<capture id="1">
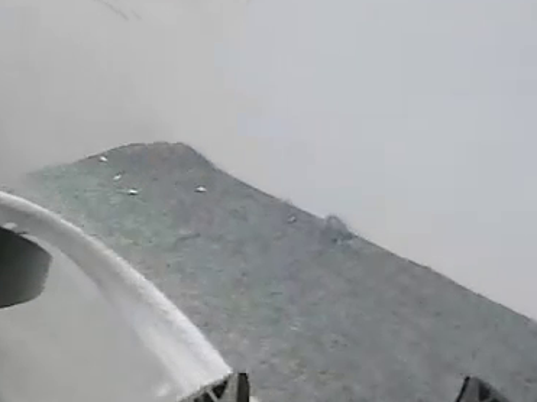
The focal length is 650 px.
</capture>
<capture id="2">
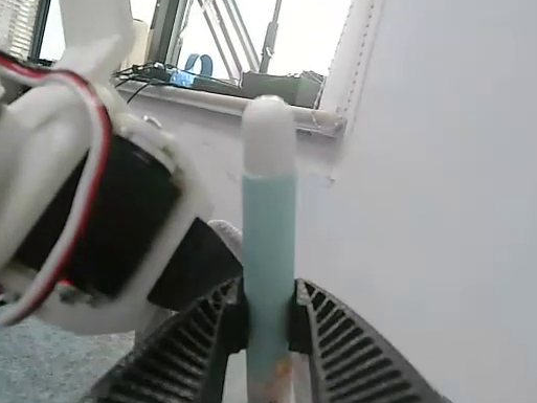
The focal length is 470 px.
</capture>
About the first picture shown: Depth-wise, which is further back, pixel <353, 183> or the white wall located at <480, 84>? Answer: Of pixel <353, 183> and the white wall located at <480, 84>, the more remote from the camera is pixel <353, 183>.
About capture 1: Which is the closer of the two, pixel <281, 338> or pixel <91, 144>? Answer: Measured from the camera, the closer of pixel <281, 338> and pixel <91, 144> is pixel <281, 338>.
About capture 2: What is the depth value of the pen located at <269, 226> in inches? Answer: Looking through the camera, the pen located at <269, 226> is about 4.4 inches away.
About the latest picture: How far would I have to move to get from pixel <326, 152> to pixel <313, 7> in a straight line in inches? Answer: Pixel <326, 152> and pixel <313, 7> sit about 17.4 inches from each other.
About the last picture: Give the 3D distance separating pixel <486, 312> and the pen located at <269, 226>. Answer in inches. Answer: The estimated distance from the pen located at <269, 226> to pixel <486, 312> is 18.1 inches.
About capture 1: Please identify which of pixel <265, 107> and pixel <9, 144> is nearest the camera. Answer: Between pixel <9, 144> and pixel <265, 107>, the nearer to the camera turns out to be pixel <265, 107>.
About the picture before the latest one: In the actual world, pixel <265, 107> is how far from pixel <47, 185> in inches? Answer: The vector from pixel <265, 107> to pixel <47, 185> has a length of 9.3 inches.
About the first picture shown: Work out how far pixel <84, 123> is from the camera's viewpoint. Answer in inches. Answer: In camera coordinates, pixel <84, 123> has a depth of 39.5 inches.
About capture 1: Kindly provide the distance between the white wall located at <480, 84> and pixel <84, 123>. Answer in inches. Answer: Straight-line distance, the white wall located at <480, 84> to pixel <84, 123>: 26.1 inches.
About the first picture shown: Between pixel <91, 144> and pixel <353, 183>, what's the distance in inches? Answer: The estimated distance from pixel <353, 183> to pixel <91, 144> is 20.3 inches.
